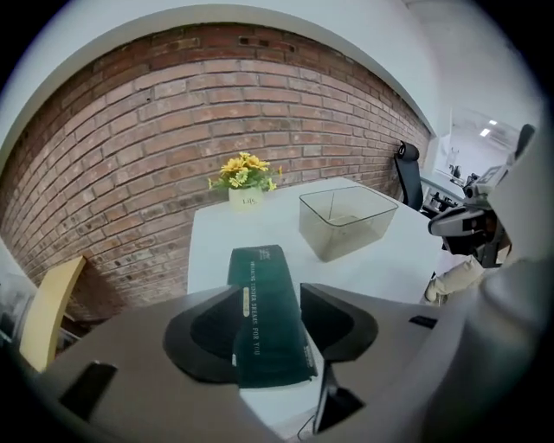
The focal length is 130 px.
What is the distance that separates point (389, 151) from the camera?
0.833 metres

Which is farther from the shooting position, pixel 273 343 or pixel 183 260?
pixel 183 260

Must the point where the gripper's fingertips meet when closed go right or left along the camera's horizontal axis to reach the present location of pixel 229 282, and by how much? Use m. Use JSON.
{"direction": "left", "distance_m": 0.063}

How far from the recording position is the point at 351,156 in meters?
0.679

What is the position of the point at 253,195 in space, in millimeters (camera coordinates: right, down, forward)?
(-73, -87, 425)

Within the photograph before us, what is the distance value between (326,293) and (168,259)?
0.730 metres

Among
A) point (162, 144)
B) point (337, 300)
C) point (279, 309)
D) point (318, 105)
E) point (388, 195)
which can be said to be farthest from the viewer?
point (388, 195)

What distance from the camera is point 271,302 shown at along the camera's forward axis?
12.4cm

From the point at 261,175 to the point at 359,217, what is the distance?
33.5 cm

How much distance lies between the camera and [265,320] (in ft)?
0.353

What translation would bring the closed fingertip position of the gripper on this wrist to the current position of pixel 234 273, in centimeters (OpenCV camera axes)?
(-5.9, 1.2, 4.4)

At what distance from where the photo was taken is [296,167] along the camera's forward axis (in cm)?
57.9

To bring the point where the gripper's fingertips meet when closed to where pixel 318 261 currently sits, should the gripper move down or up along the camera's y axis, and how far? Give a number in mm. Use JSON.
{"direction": "down", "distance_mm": 29}

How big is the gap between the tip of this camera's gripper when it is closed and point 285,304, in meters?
0.034

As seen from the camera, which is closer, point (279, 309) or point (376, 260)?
point (279, 309)

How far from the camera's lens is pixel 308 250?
28.5 cm

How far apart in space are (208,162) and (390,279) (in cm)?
61.8

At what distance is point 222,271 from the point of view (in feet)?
0.813

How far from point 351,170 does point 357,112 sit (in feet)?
1.143

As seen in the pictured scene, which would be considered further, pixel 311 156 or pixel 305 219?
pixel 311 156

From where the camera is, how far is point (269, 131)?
449 mm

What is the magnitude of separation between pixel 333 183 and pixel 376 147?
569 mm

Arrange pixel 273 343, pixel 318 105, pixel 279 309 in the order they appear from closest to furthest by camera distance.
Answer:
1. pixel 273 343
2. pixel 279 309
3. pixel 318 105

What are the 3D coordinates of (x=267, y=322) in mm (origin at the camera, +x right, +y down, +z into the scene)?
(-7, 96, 106)

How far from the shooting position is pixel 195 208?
479 millimetres

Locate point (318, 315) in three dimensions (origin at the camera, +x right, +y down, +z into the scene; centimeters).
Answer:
(2.8, 6.0, 7.1)

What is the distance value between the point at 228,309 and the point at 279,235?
260mm
